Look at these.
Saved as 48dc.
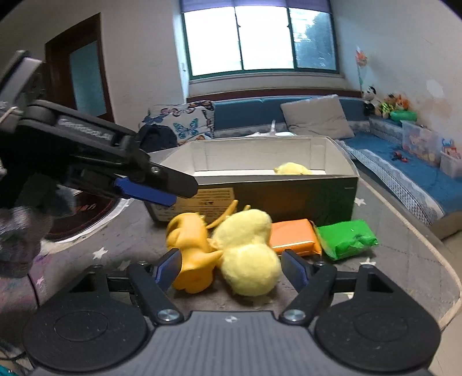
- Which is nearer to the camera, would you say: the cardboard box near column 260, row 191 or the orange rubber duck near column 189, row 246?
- That would be the orange rubber duck.
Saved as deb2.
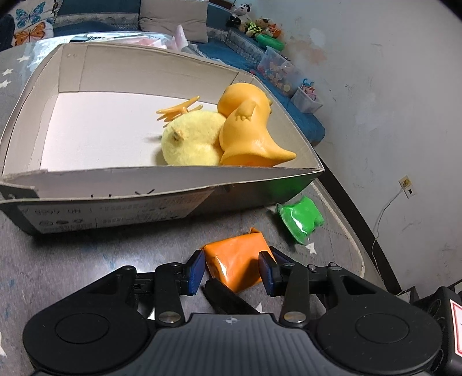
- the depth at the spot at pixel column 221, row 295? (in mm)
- Approximately 134 millimetres.
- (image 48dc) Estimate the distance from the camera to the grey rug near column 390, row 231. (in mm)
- 227 millimetres or so.
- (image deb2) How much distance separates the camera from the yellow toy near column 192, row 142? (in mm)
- About 169 millimetres from the camera.
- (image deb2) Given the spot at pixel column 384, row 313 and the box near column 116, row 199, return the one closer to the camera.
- The spot at pixel column 384, row 313 is nearer.
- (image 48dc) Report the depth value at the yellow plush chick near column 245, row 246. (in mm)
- Roughly 179 millimetres.
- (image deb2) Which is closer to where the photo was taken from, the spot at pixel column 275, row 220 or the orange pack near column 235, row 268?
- The orange pack near column 235, row 268, by the look of it.
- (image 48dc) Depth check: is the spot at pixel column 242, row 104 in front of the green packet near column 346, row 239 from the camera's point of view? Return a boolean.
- False
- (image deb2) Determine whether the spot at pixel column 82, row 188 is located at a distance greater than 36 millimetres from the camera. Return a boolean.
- True
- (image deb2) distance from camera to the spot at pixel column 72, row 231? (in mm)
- 130 millimetres or so.
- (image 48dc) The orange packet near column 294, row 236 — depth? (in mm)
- It's about 220 millimetres away.
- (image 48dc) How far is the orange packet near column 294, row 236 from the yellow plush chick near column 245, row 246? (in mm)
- Roughly 69 millimetres.
